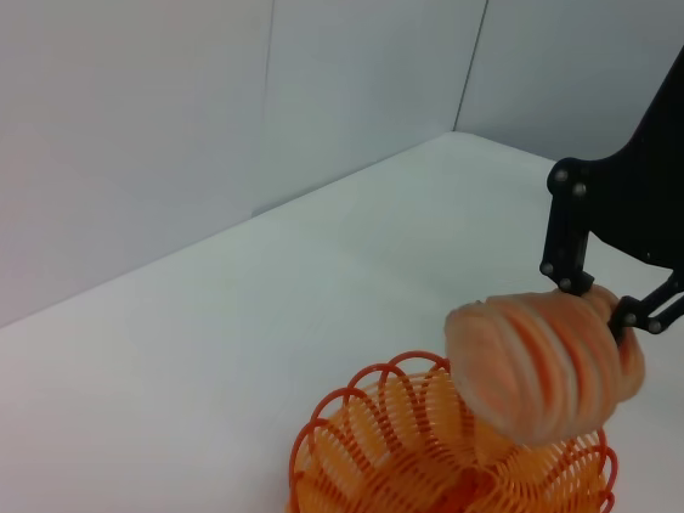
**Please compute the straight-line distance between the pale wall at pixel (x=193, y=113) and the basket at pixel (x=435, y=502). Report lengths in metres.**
0.300 metres

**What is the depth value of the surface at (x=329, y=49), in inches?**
24.1 inches

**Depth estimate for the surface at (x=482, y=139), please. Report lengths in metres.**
0.895 metres

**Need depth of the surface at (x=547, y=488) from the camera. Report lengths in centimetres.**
36.4 centimetres

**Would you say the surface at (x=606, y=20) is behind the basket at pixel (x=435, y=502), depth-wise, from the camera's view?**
yep

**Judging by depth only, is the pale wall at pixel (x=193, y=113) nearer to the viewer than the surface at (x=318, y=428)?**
nope

